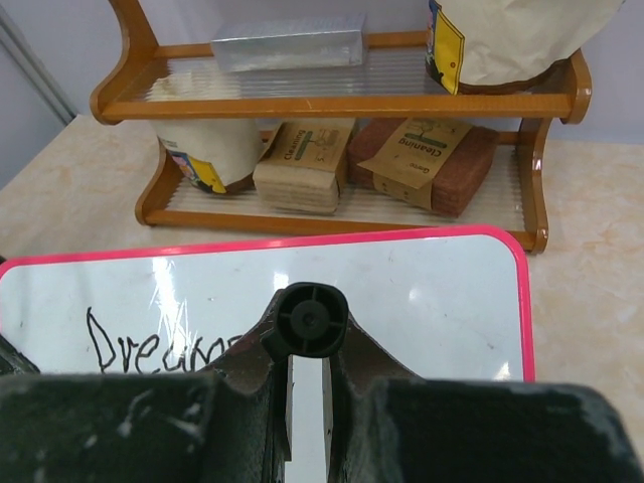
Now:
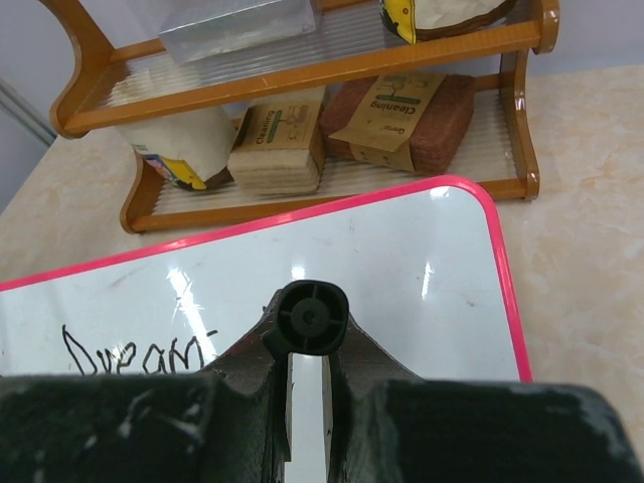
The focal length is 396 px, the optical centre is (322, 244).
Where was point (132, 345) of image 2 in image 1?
[155, 337]
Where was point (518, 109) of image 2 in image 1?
[535, 168]
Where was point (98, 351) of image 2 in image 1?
[119, 338]
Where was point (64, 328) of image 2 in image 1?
[90, 310]
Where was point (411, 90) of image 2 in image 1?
[438, 133]
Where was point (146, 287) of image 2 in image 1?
[181, 283]
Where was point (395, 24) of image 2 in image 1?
[440, 74]
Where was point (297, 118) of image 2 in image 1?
[326, 141]
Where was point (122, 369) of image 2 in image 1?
[141, 360]
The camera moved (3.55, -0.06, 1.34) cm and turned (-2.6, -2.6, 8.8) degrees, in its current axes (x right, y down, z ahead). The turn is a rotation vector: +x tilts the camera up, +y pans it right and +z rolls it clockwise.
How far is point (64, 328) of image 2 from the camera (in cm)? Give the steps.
Match in image 1: (90, 310)
Lens distortion: small
With the camera's turn undone = (90, 310) rotated by (2.6, 2.6, -8.8) degrees = (126, 323)
Shift in x = 126 - 64 = 62 px
Pixels from centre = 126 - 322 = -196 px
Depth = (focal length · move right - pixels from centre · move ahead) / shift = (396 · 3.55 - (-196) · 1.34) / 62 = (1405.8 - (-262.64)) / 62 = 1668.44 / 62 = 26.9 cm
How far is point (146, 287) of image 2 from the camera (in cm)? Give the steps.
Match in image 1: (181, 283)
Lens distortion: small
With the camera's turn undone = (181, 283) rotated by (2.6, 2.6, -8.8) degrees = (208, 284)
Shift in x = 208 - 146 = 62 px
Pixels from centre = 208 - 322 = -114 px
Depth = (focal length · move right - pixels from centre · move ahead) / shift = (396 · 3.55 - (-114) · 1.34) / 62 = (1405.8 - (-152.76)) / 62 = 1558.56 / 62 = 25.1 cm
